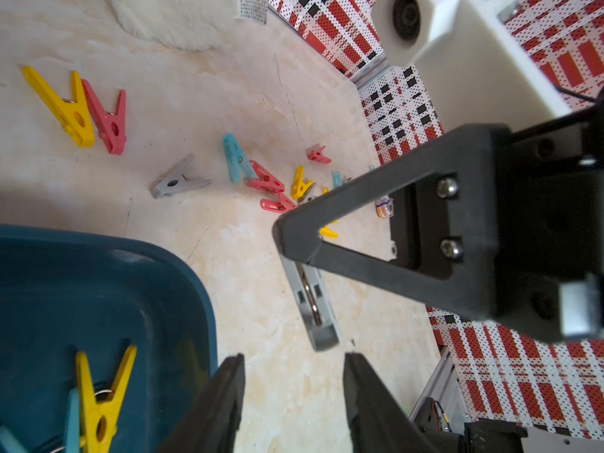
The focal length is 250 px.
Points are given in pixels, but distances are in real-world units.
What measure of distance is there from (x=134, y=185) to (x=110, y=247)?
0.099 metres

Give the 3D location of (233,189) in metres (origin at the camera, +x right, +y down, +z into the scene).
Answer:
(-0.077, -0.039, 0.281)

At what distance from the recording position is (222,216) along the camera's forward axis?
260 mm

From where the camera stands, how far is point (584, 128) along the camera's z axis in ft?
0.248

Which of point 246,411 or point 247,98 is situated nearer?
point 246,411

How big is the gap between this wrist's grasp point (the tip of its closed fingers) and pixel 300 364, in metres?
0.206

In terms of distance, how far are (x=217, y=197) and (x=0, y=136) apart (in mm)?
151

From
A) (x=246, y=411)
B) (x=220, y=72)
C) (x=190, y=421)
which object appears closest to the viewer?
(x=190, y=421)

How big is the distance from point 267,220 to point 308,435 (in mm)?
216

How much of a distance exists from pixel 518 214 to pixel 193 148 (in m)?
0.259

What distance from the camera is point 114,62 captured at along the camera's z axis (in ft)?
0.712

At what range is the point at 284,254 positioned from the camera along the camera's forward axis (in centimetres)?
9.8

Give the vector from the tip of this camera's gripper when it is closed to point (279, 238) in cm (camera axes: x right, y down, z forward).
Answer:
(-0.5, -4.5, 0.2)

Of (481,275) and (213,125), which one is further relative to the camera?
(213,125)

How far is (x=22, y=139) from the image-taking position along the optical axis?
157 millimetres

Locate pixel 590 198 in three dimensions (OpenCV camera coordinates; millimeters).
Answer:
(79, -7, 72)

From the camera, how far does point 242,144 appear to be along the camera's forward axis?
31.2 cm

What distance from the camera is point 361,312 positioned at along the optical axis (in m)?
0.404

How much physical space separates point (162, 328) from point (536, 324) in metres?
0.198

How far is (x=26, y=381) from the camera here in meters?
0.129

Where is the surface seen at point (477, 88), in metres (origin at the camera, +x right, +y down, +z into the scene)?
(0.074, -0.054, 0.109)

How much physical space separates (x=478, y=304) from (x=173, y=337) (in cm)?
17.4

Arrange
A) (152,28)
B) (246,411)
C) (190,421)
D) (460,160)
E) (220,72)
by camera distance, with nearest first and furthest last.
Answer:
(190,421), (460,160), (246,411), (152,28), (220,72)

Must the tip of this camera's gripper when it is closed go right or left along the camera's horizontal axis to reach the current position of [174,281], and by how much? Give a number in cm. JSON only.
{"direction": "left", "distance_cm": 7.5}

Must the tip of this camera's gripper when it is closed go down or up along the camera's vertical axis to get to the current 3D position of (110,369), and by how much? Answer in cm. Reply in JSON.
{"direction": "down", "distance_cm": 3.5}

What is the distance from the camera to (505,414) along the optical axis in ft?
1.946

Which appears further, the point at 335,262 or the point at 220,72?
the point at 220,72
